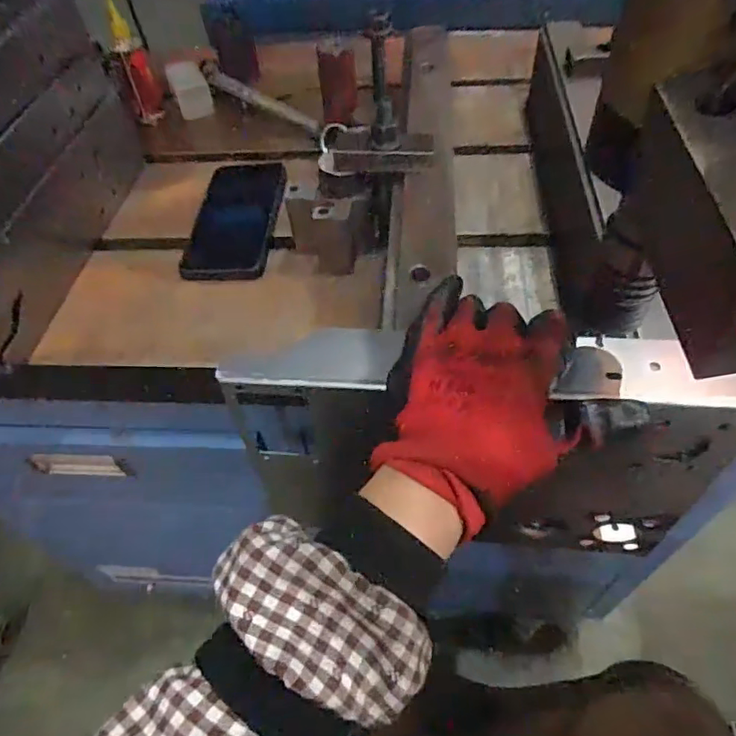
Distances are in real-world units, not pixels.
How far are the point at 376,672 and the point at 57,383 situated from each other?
1.326 feet

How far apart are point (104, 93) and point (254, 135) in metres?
0.198

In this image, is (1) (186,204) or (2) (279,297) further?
(1) (186,204)

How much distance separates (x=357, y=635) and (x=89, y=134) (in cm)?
52.0

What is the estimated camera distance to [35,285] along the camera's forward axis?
1.509 ft

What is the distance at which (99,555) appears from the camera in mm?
917

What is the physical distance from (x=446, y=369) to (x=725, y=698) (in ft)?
3.445

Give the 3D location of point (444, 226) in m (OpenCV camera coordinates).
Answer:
(0.055, -0.102, 0.398)

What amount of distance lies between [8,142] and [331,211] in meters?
0.253

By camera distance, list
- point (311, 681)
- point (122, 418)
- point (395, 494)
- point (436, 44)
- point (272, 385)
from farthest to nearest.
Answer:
point (436, 44) > point (122, 418) > point (272, 385) > point (395, 494) > point (311, 681)

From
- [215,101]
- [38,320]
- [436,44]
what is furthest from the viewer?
[215,101]

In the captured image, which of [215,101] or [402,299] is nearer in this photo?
[402,299]

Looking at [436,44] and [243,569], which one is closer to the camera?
[243,569]

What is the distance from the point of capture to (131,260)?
522 millimetres

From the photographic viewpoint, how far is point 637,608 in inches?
40.35

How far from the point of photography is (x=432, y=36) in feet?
1.974

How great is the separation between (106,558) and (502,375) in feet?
2.900

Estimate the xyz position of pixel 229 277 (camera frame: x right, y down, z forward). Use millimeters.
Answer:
(-129, -84, 509)

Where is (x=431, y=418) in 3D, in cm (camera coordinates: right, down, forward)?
(3.2, 2.6, 27.9)

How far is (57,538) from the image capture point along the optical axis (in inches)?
34.34

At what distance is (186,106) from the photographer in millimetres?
684

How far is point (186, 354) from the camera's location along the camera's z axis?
46.1 cm

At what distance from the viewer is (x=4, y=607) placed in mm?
1022
